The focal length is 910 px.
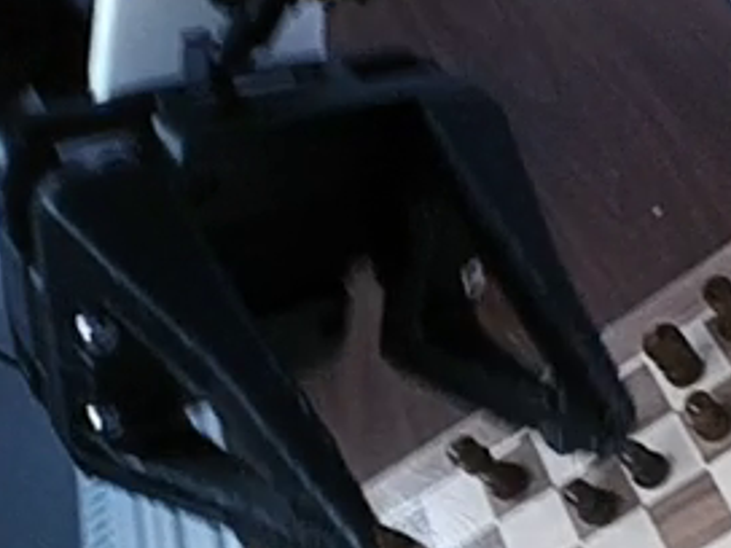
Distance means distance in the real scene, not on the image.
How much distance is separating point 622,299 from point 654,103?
0.124m

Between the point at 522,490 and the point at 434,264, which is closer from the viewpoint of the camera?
the point at 434,264

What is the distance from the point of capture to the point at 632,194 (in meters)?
0.465

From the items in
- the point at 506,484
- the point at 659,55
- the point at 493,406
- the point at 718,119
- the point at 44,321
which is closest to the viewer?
the point at 44,321

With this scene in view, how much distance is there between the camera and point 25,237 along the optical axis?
0.535 ft

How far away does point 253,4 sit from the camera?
16.3cm

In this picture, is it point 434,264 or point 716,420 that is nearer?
point 434,264

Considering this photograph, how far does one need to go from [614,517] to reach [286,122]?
0.255 m

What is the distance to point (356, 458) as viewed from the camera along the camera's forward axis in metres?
0.483

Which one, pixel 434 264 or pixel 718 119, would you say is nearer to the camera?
pixel 434 264

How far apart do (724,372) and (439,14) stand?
375 millimetres

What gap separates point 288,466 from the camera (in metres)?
0.129

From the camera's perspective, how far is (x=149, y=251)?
0.142m

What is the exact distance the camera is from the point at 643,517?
1.148 ft

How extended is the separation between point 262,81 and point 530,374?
8.1 cm

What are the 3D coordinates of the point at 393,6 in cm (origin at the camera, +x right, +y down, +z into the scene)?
(2.1, -20.5, 68.0)

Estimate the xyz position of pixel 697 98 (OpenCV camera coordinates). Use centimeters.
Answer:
(18.0, -9.7, 47.0)

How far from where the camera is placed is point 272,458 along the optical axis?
0.131 metres

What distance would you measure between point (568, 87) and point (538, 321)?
1.304 ft

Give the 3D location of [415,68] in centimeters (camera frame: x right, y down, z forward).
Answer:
(1.1, -4.6, 20.0)

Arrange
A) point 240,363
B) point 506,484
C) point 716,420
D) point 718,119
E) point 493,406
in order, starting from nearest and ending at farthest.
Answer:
point 240,363
point 493,406
point 716,420
point 506,484
point 718,119

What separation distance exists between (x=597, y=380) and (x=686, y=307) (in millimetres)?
250

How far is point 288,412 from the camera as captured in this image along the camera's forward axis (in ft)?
0.434
